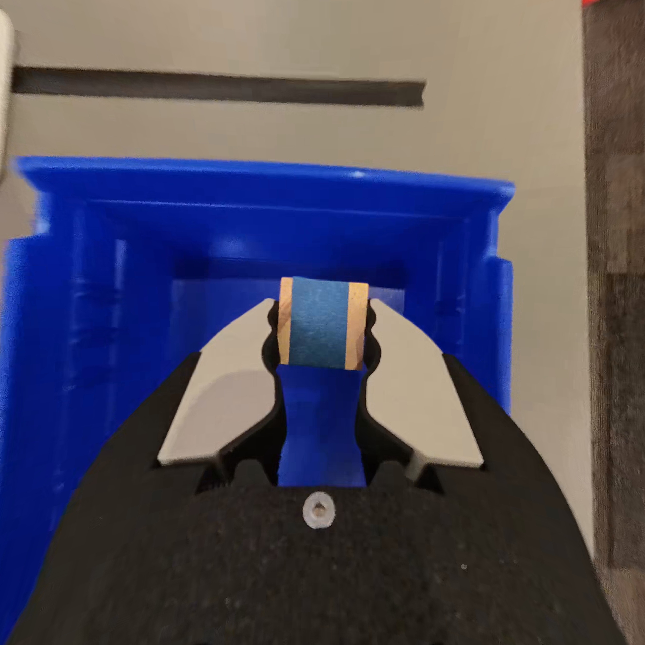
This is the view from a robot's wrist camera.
Tell which is farther away: point x=450, y=259 or point x=339, y=337.
Answer:
point x=450, y=259
distance camera point x=610, y=85
(in cm)
Answer:
approximately 96.3 cm
Could you check if point x=191, y=334 is closer to the camera than 10 cm?
Answer:
nope
Find the distance between point x=450, y=259 and point x=339, y=337. (in cm)
Answer:
approximately 8.4 cm
Tell me the distance from the viewpoint to point x=220, y=54. (in cm)
Answer:
approximately 22.5 cm
Please report the distance between the lens and point x=469, y=285. (in cm)
Answer:
approximately 13.5 cm
Please compute the straight-line distance between point x=220, y=54 and point x=191, y=334. (in cm)
Answer:
approximately 23.3 cm
